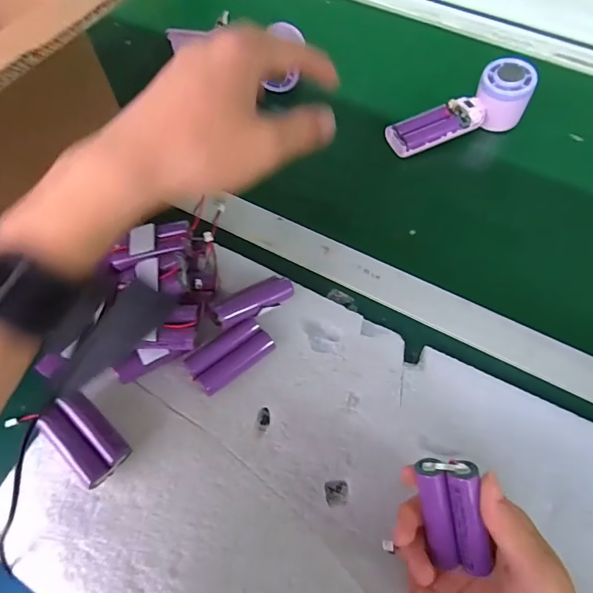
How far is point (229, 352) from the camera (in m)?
0.334
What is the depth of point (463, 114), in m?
0.456
